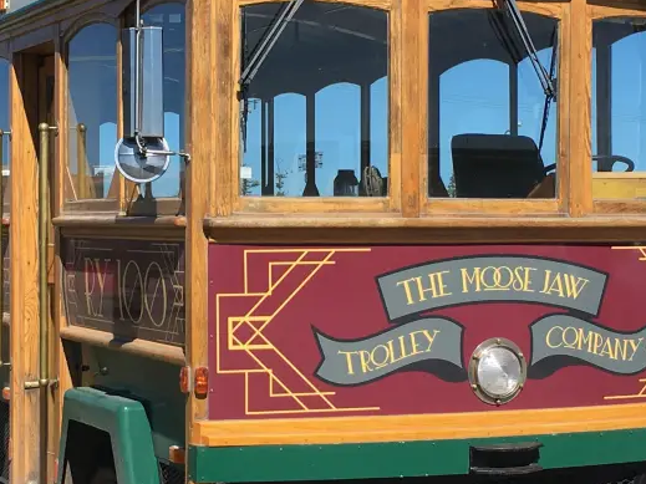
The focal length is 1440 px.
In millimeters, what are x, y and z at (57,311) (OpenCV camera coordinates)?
(-1276, 336, 6888)

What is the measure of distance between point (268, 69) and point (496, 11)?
0.96 meters

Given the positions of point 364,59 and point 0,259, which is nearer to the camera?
point 364,59

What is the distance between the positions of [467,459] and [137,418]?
4.38 feet

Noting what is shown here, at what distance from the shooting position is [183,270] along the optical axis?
5408 millimetres

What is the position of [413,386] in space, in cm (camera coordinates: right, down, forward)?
(35, 55, 549)

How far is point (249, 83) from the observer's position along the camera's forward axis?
17.8 ft

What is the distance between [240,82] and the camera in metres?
5.40

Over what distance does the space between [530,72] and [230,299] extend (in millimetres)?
1561

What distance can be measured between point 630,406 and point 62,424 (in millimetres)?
2531

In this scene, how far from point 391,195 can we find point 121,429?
1.44 meters

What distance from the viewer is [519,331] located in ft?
18.5

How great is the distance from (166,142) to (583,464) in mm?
2060

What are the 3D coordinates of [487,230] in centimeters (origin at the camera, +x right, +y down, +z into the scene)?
(64, -4, 560)

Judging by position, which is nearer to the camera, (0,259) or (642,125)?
(642,125)

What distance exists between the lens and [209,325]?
207 inches

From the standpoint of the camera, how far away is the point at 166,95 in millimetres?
5690

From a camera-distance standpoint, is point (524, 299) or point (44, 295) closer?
point (524, 299)

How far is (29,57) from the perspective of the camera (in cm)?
739

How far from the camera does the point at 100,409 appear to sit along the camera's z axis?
6019 mm

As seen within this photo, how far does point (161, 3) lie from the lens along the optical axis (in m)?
5.64
